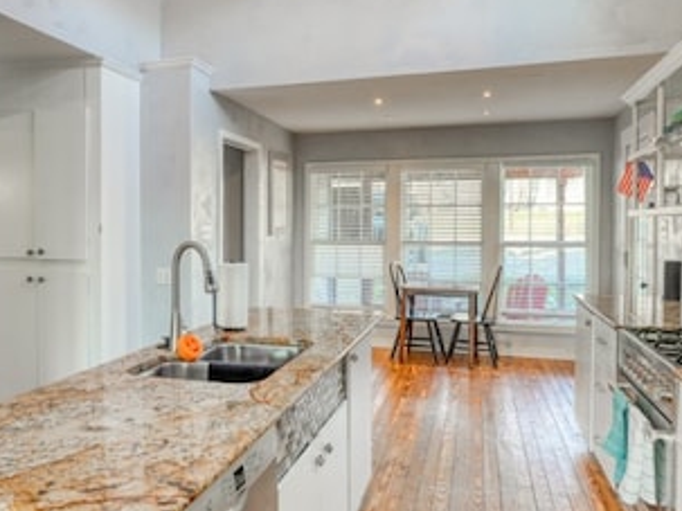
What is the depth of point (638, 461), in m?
2.342
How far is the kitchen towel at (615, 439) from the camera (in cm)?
256.9
